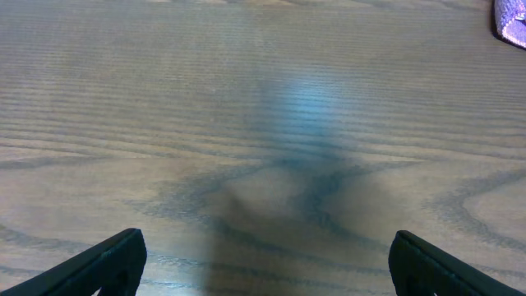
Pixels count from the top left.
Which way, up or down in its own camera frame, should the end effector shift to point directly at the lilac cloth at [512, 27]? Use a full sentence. In this camera frame, the fingers aim at the lilac cloth at [512, 27] once they move up.
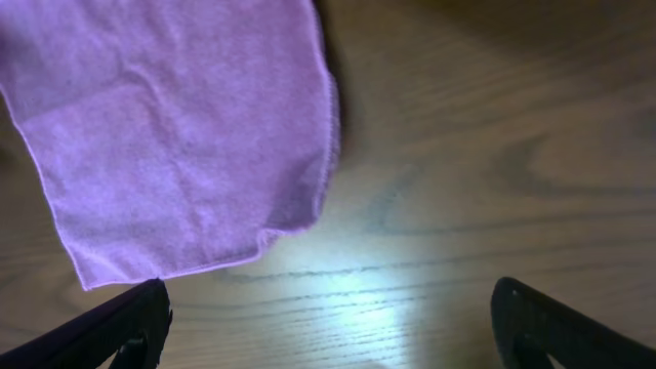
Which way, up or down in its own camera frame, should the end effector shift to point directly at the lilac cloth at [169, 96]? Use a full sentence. In this camera frame, the fingers aim at the lilac cloth at [169, 96] once they move up.
